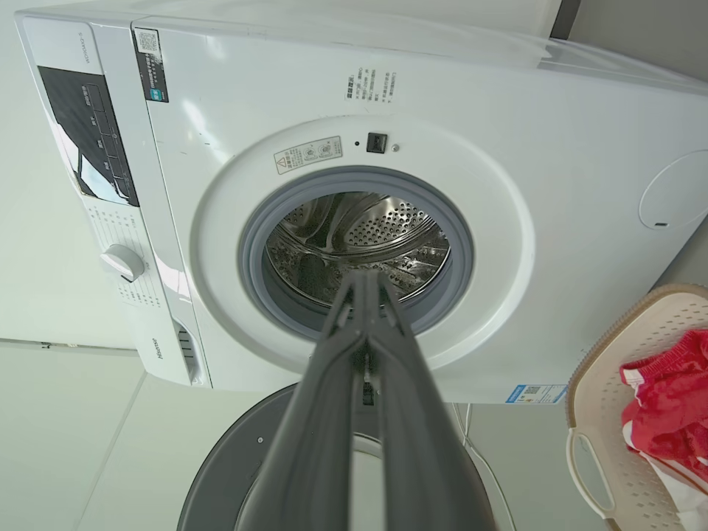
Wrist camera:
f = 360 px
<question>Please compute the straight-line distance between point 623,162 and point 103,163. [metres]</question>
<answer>0.617 m</answer>
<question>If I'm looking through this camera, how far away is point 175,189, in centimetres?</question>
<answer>44.3 cm</answer>
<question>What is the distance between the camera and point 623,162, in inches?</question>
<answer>16.4 in</answer>
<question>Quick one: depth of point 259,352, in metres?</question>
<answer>0.646 m</answer>
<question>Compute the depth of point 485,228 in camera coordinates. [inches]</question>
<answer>19.4 in</answer>
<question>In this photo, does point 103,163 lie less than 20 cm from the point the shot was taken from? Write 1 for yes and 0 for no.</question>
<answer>0</answer>
